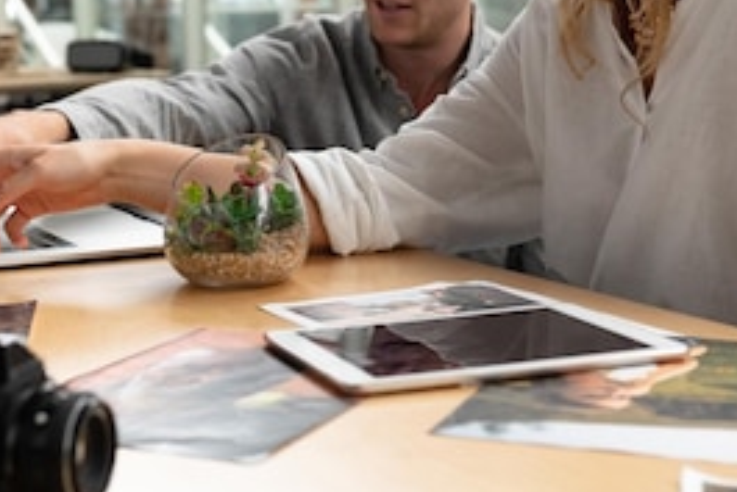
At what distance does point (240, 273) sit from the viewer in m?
1.49

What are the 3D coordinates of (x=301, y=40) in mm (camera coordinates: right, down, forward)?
(-106, -328, 2502)

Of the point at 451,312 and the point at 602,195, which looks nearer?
the point at 451,312

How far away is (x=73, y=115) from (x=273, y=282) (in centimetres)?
71

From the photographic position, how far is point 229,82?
244 cm

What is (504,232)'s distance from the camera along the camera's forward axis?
1841mm

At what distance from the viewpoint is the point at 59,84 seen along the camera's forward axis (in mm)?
5052

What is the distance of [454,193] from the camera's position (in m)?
1.81

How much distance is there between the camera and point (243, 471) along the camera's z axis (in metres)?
0.94

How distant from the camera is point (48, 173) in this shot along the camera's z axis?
5.40ft

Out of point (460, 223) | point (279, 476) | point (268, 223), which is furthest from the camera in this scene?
point (460, 223)

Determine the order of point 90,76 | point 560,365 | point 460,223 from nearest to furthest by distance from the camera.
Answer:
point 560,365, point 460,223, point 90,76

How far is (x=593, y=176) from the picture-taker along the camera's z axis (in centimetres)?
169

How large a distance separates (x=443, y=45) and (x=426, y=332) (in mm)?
1231

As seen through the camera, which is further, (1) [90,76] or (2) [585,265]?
(1) [90,76]

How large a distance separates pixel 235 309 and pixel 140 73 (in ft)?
13.6

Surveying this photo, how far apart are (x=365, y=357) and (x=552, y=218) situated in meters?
0.61

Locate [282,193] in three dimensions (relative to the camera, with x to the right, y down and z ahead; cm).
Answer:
(-8, -5, 151)

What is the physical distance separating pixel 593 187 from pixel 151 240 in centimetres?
48

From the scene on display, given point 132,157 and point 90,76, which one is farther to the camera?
point 90,76

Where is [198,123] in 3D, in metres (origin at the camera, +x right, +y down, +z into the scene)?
(-0.25, -0.18, 2.35)

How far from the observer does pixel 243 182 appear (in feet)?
4.91

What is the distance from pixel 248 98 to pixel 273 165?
3.08 feet
